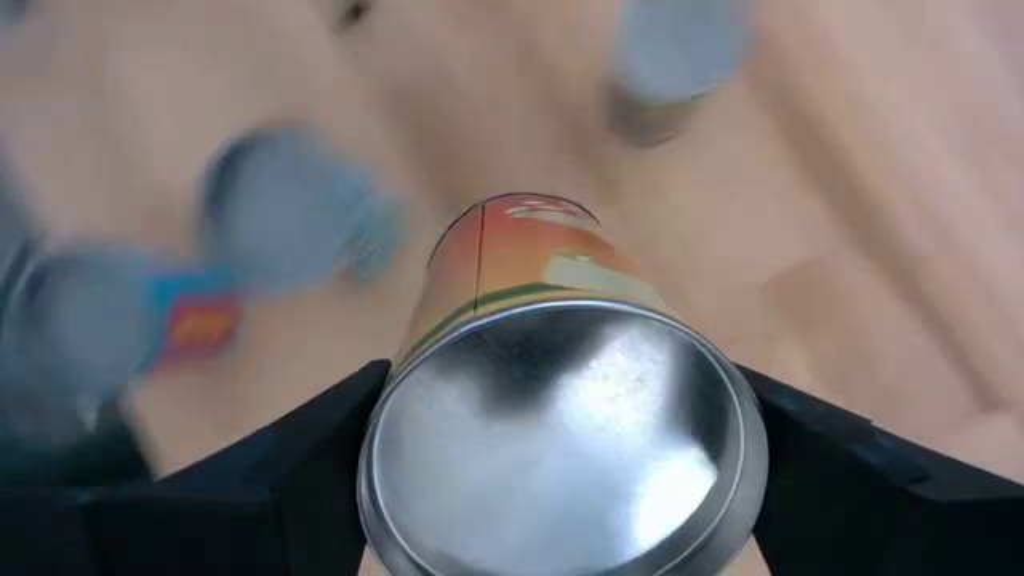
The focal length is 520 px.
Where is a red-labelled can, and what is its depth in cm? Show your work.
Location: (552, 418)
Edges: (384, 384), (748, 384)
Apparent span = 748 - 384 = 364 px
Real span ≈ 5.5 cm
Distance = focal length × real span / apparent span = 520 × 5.5 / 364 = 7.9 cm
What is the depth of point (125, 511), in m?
0.039
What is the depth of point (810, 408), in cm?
8.2
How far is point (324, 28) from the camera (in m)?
0.254
